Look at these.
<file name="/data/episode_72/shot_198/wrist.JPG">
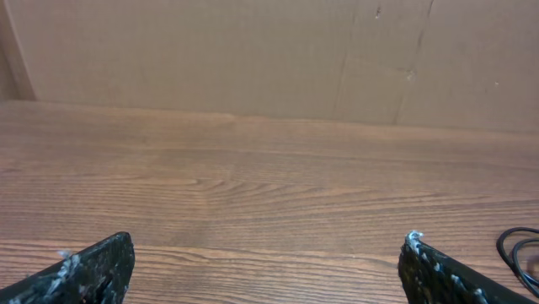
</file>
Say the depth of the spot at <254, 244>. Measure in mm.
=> approximately 305 millimetres
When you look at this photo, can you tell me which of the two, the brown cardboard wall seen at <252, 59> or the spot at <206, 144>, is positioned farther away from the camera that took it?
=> the brown cardboard wall seen at <252, 59>
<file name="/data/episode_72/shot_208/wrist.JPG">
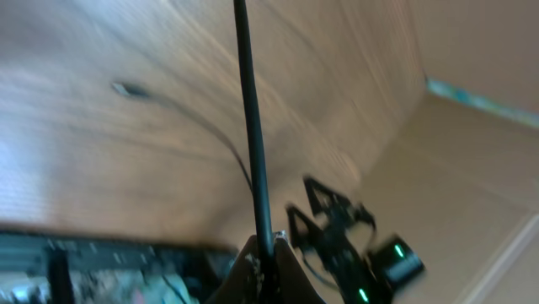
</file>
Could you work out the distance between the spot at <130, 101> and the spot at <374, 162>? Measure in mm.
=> approximately 842 millimetres
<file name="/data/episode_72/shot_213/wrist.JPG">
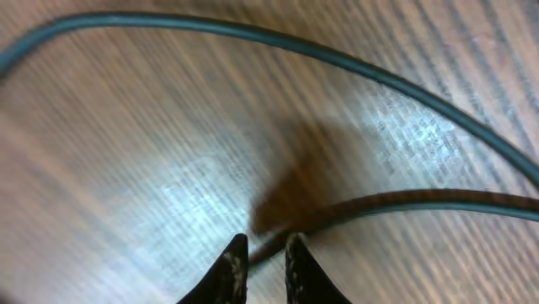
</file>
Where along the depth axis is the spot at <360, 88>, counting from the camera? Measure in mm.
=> approximately 84 millimetres
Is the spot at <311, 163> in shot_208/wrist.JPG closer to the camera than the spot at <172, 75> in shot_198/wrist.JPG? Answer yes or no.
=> no
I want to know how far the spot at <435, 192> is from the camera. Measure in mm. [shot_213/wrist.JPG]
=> approximately 90 millimetres
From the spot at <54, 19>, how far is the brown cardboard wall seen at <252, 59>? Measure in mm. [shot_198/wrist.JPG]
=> approximately 390 millimetres
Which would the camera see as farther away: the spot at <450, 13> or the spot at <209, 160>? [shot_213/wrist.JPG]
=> the spot at <209, 160>
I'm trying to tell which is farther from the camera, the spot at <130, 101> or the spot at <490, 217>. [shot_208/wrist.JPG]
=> the spot at <490, 217>
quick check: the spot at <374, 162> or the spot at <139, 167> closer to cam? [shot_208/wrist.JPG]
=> the spot at <139, 167>
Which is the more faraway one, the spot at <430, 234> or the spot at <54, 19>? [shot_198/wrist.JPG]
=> the spot at <54, 19>
